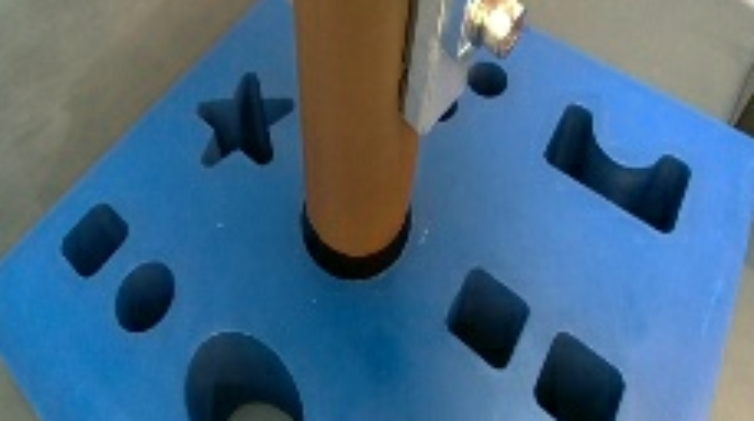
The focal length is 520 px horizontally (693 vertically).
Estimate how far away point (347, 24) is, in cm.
12.1
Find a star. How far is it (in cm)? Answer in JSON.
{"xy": [242, 120], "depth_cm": 25.4}
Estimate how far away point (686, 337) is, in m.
0.171
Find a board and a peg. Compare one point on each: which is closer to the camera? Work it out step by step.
Board: at (699, 294), depth ≈ 17.8 cm
Peg: at (370, 47), depth ≈ 12.5 cm
Compare the depths: 12.5 < 17.8
Closer: peg
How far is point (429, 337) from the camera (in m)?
0.177
